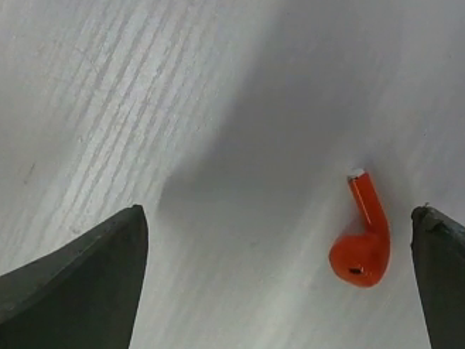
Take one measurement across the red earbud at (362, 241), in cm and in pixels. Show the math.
Real size ≈ 2.6 cm
Edges: (352, 283), (375, 191)
Apparent size = √((375 − 352)² + (283 − 191)²) = 95 px
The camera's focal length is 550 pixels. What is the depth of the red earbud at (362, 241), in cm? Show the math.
Depth = focal length × real size ÷ apparent size = 550 × 2.6 ÷ 95 = 15.1 cm
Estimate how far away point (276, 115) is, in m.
0.153
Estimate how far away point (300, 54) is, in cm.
14.8
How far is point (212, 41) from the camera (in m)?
0.149
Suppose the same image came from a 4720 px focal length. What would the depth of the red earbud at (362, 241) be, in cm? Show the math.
Depth = focal length × real size ÷ apparent size = 4720 × 2.6 ÷ 95 = 129.2 cm
